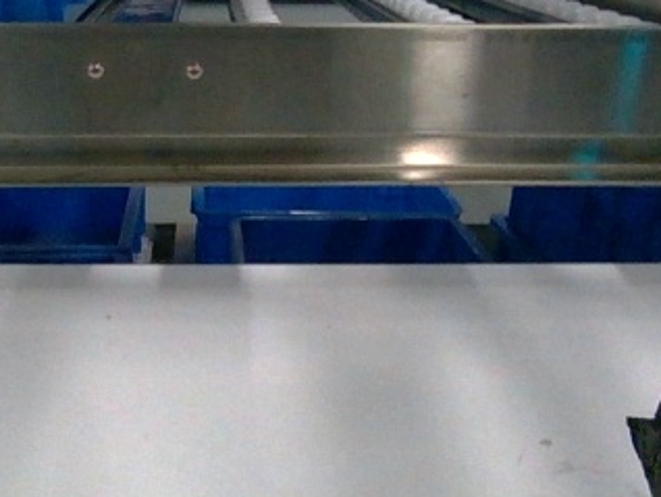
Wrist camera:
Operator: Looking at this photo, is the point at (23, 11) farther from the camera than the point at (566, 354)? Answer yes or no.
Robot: No.
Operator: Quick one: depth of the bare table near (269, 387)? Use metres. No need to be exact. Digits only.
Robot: 0.49
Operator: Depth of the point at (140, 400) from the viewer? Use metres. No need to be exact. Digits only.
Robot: 0.47
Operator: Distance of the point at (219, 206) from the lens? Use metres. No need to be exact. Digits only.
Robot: 1.30
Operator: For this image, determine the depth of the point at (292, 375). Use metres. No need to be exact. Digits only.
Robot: 0.50
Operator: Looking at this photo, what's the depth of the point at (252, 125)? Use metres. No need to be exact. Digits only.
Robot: 0.51
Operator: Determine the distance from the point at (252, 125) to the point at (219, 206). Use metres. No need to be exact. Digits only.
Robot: 0.80
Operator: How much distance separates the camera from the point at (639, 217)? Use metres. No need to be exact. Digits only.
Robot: 0.95
